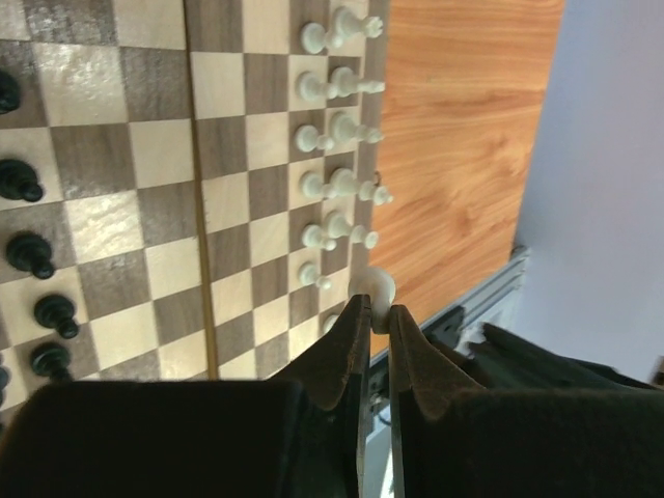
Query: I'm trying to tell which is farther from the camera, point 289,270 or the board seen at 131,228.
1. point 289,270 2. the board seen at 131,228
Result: 1
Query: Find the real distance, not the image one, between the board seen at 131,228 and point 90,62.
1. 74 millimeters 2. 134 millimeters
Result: 1
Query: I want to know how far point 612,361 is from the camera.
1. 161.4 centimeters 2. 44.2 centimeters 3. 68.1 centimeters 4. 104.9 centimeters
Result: 3
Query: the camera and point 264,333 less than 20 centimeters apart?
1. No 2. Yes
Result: 1
